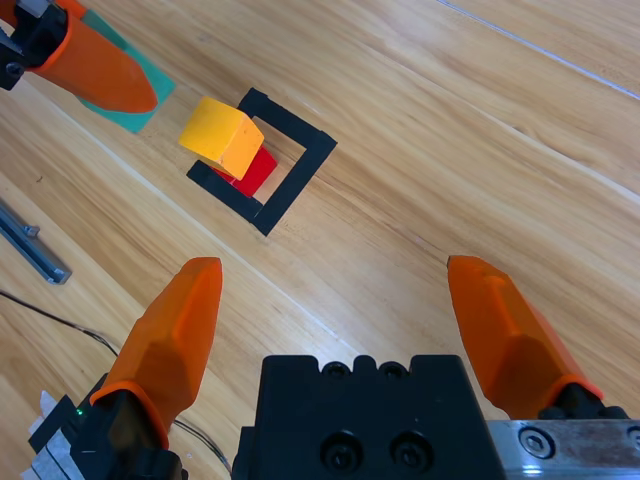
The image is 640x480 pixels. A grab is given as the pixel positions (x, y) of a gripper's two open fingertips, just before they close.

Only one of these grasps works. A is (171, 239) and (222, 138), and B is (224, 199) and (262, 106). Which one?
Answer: B

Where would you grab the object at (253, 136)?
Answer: [[206, 192], [248, 98]]

